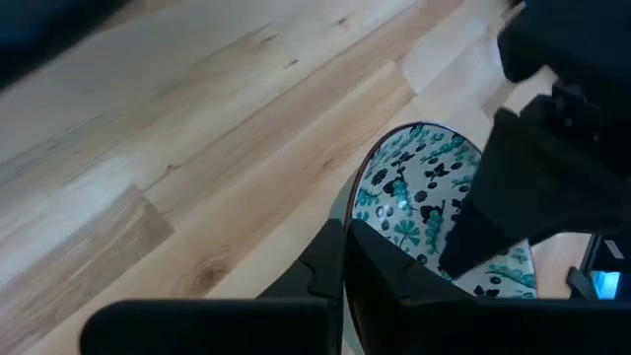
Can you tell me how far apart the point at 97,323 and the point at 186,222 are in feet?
0.607

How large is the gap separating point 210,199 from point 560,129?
19.7cm

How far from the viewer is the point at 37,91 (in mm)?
186

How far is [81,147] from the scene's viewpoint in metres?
0.191

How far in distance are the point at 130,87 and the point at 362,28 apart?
0.720 ft

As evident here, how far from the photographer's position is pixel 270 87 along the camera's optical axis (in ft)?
0.844

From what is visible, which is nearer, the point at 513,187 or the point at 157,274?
the point at 513,187

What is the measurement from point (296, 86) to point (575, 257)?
1.393ft

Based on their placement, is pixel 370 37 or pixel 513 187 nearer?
pixel 513 187

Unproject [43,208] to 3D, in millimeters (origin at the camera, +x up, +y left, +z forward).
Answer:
(-16, 154, 177)

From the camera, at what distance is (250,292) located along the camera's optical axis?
0.722ft

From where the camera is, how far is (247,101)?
24.6cm

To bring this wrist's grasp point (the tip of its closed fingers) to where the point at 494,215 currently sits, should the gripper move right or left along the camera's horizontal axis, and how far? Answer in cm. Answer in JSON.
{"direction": "right", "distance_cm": 7.1}

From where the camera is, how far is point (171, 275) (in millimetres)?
200

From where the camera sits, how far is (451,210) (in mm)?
166

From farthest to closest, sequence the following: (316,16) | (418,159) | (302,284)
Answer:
(316,16)
(418,159)
(302,284)

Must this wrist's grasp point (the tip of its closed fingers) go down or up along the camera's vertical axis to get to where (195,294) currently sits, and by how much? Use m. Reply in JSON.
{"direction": "down", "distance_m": 0.054}

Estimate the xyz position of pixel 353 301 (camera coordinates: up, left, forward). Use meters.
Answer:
(-0.035, -0.010, 0.092)

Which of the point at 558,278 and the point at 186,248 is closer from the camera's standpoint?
the point at 186,248

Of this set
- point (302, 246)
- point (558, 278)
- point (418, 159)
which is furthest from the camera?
point (558, 278)

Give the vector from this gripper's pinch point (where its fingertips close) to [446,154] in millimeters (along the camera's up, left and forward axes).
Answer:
(32, -53, 47)

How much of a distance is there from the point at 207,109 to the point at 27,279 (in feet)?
0.467

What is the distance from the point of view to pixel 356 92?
298 mm

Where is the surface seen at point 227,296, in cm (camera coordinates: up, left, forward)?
(-7.7, 6.0, 21.3)

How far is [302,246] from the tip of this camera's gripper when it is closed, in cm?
14.0

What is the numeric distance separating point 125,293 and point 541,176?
22.4cm

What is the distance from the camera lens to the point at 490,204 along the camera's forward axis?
0.146m
